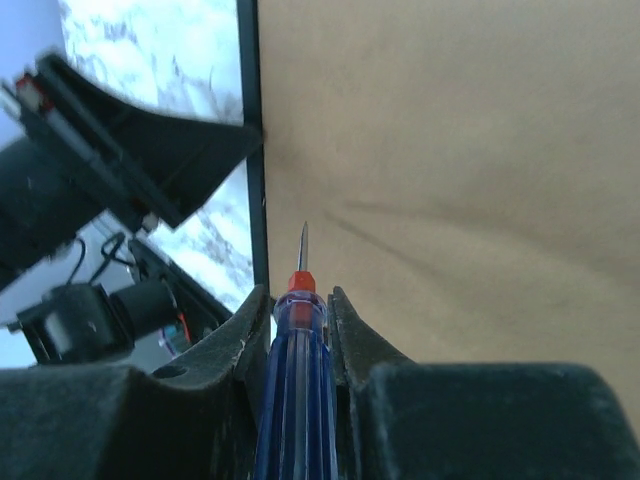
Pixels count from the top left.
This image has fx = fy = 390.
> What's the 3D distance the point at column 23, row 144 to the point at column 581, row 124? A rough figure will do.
around 0.26 m
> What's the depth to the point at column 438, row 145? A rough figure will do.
around 0.19 m
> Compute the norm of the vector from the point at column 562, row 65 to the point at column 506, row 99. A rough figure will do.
around 0.02 m
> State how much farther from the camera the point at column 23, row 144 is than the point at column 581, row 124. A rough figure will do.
around 0.05 m
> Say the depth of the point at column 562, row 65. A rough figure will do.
around 0.15 m
